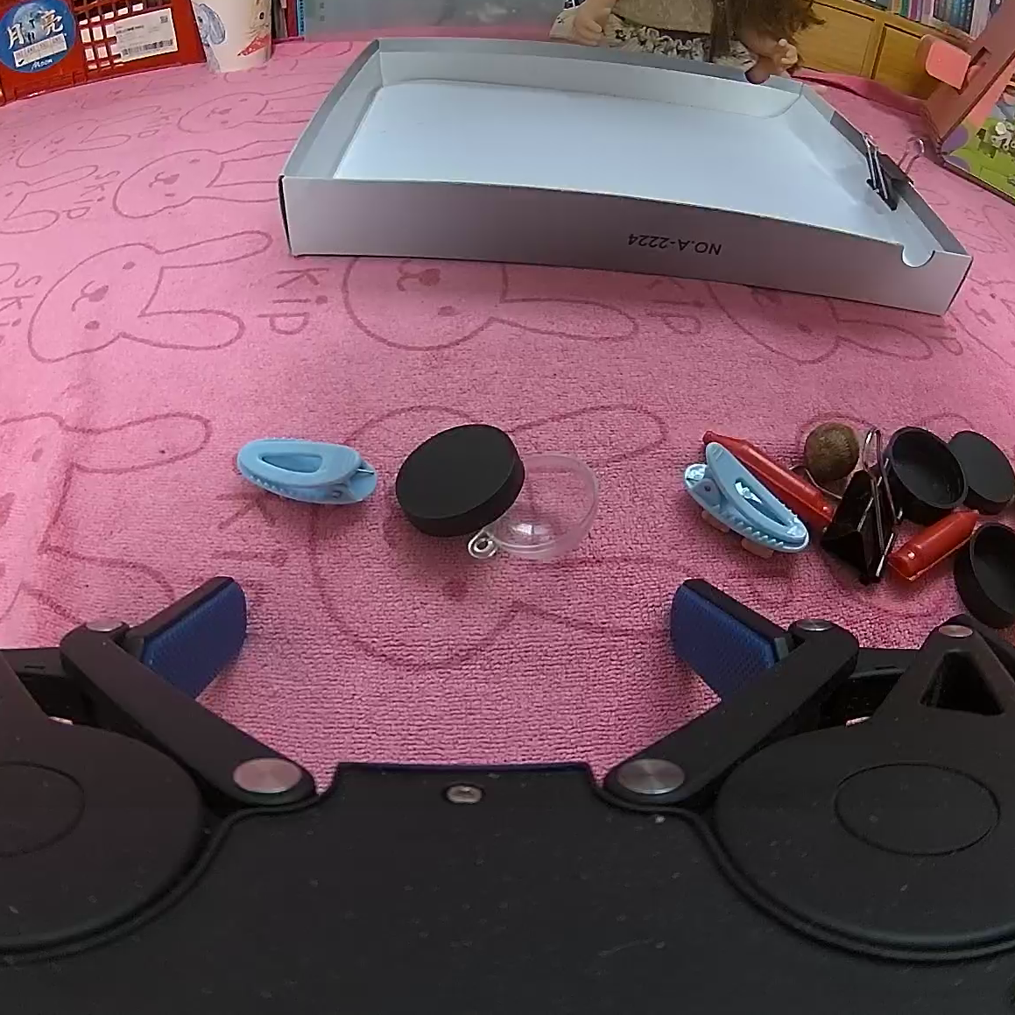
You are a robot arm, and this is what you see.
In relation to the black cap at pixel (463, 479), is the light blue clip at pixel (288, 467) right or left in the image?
Left
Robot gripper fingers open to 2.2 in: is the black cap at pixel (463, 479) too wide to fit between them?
No
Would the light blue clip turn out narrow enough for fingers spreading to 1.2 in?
Yes
